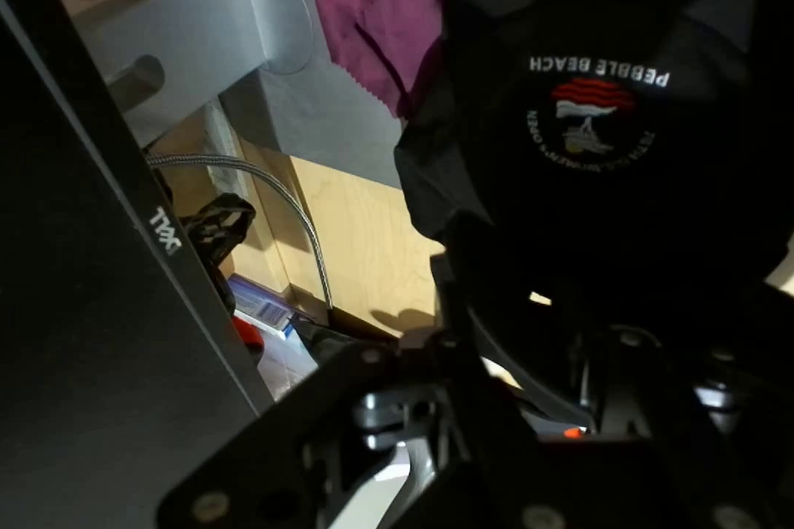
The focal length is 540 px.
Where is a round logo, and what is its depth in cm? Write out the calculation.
Pixel: (589, 134)
Edges: (541, 152), (636, 102)
Size in pixels = √((636 − 541)² + (152 − 102)²) = 107 px
True size ≈ 4.4 cm
Depth = focal length × true size / size in pixels = 540 × 4.4 / 107 = 22.2 cm
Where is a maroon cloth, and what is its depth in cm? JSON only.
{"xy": [381, 31], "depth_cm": 30.8}
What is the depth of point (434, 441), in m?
0.120
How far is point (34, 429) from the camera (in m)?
0.221
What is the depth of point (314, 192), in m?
0.470
